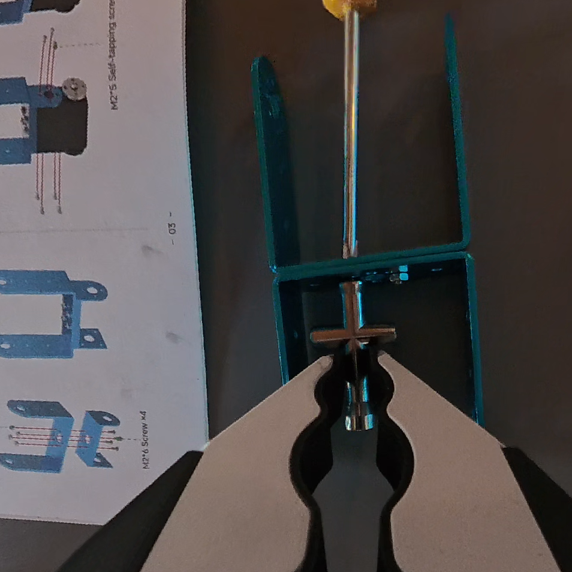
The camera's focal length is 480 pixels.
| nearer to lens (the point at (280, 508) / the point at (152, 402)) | point at (280, 508) |
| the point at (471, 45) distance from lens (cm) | 16.1 |
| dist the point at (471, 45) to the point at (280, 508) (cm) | 14.9 |
